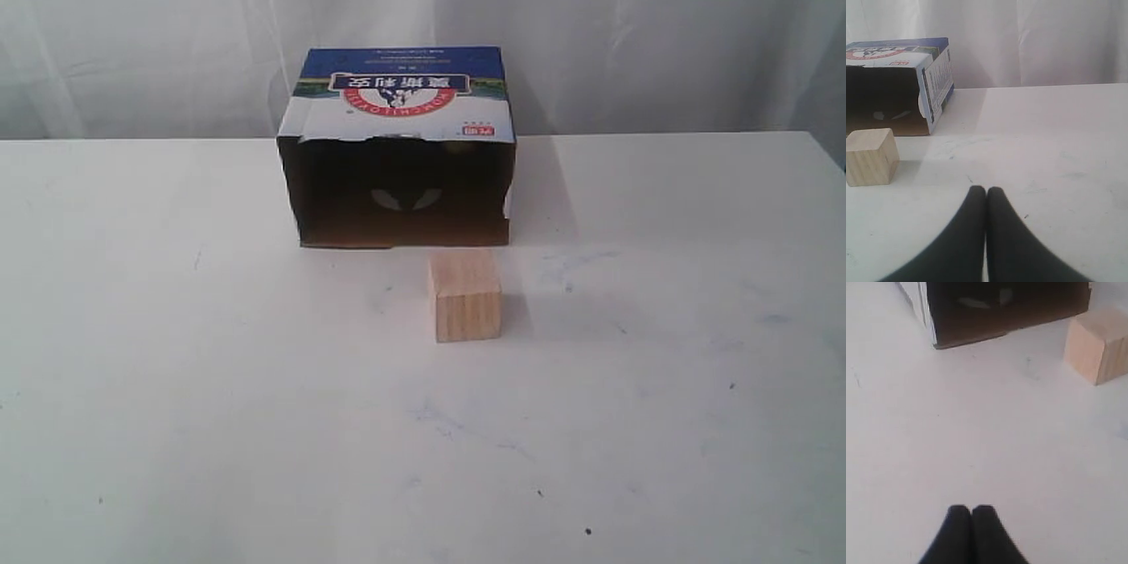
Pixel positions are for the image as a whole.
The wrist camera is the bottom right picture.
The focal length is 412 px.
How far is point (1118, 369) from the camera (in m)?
0.48
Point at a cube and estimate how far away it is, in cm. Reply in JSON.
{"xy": [1104, 346], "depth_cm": 45.0}
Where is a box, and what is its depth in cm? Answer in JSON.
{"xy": [949, 300], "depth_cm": 52.1}
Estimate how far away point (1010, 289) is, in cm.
54.6
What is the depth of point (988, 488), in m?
0.38
